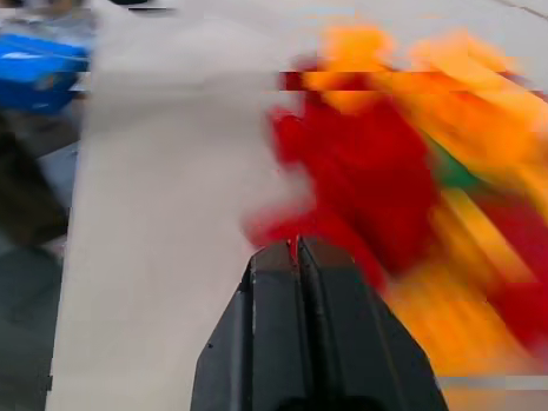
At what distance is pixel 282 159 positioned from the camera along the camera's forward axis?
253 mm

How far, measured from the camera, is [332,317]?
65 mm

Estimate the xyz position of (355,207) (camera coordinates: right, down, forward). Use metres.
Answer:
(0.034, 0.001, 0.193)

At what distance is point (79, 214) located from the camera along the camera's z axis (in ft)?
0.782

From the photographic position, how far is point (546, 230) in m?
0.168

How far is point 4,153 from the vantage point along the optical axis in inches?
36.62

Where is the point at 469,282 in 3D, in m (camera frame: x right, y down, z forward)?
(0.071, 0.028, 0.166)

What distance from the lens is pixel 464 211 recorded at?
181 mm

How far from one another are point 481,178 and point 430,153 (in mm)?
23

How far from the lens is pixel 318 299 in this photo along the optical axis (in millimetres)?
69

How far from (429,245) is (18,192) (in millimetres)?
953

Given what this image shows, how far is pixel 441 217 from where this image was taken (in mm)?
180

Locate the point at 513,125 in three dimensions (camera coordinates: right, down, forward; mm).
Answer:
(101, -34, 198)

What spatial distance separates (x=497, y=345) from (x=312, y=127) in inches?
5.06

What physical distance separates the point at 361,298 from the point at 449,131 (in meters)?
0.163

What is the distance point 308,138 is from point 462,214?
83mm

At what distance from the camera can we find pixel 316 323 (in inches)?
2.63
